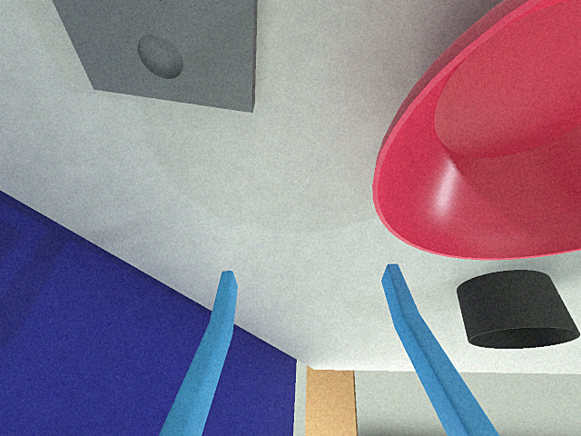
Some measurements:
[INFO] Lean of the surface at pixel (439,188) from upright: 41°
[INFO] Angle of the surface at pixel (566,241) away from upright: 13°
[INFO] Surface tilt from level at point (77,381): 90°
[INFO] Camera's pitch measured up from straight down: 55°
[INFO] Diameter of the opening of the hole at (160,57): 0.019 meters
